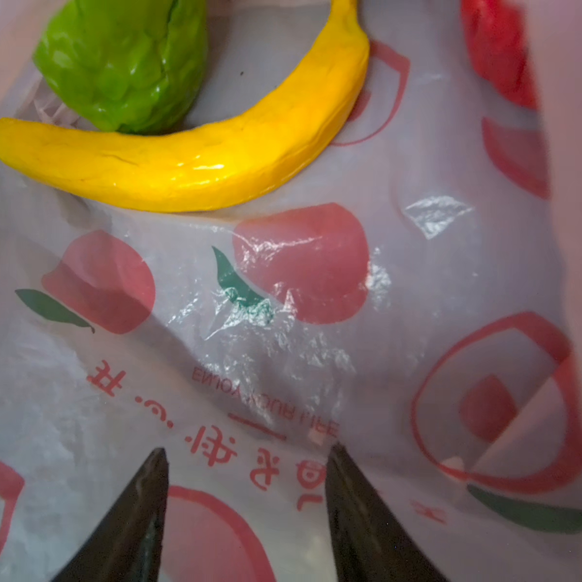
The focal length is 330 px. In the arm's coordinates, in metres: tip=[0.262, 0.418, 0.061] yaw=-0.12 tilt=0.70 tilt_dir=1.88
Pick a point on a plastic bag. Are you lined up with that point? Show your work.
Plastic bag: pixel (373, 314)
Where the gripper would land if lowered straight down: (273, 431)
Error right in the picture ≈ 0.040 m
Error up in the picture ≈ 0.043 m
Picture right, in the arm's axes = (cos(yaw), sin(yaw)) = (cos(-0.12), sin(-0.12)) = (0.993, -0.120)
Picture up, in the arm's axes = (-sin(yaw), cos(yaw)) = (0.120, 0.993)
Move = error right * picture right + error up * picture up = 0.040 * (0.993, -0.120) + 0.043 * (0.120, 0.993) = (0.045, 0.038) m
Goal = tip + move = (0.262, 0.418) + (0.045, 0.038) = (0.307, 0.456) m
Distance to move = sqrt(0.045^2 + 0.038^2) = 0.059 m
Lined up (within 0.02 m)? 0.059 >= 0.02, so no
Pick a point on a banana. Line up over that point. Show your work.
Banana: pixel (211, 166)
Where the gripper would land if lowered straight down: (273, 431)
Error right in the picture ≈ -0.017 m
Error up in the picture ≈ 0.098 m
Picture right, in the arm's axes = (cos(yaw), sin(yaw)) = (cos(-0.12), sin(-0.12)) = (0.993, -0.120)
Picture up, in the arm's axes = (-sin(yaw), cos(yaw)) = (0.120, 0.993)
Move = error right * picture right + error up * picture up = -0.017 * (0.993, -0.120) + 0.098 * (0.120, 0.993) = (-0.005, 0.099) m
Goal = tip + move = (0.262, 0.418) + (-0.005, 0.099) = (0.257, 0.517) m
Distance to move = sqrt((-0.005)^2 + 0.099^2) = 0.099 m
Lined up before moving (within 0.02 m)? 0.099 >= 0.02, so no
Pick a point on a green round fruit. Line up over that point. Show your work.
Green round fruit: pixel (121, 53)
Where the gripper would land if lowered straight down: (273, 431)
Error right in the picture ≈ -0.046 m
Error up in the picture ≈ 0.136 m
Picture right, in the arm's axes = (cos(yaw), sin(yaw)) = (cos(-0.12), sin(-0.12)) = (0.993, -0.120)
Picture up, in the arm's axes = (-sin(yaw), cos(yaw)) = (0.120, 0.993)
Move = error right * picture right + error up * picture up = -0.046 * (0.993, -0.120) + 0.136 * (0.120, 0.993) = (-0.029, 0.141) m
Goal = tip + move = (0.262, 0.418) + (-0.029, 0.141) = (0.233, 0.559) m
Distance to move = sqrt((-0.029)^2 + 0.141^2) = 0.144 m
Lined up before moving (within 0.02 m)? 0.144 >= 0.02, so no
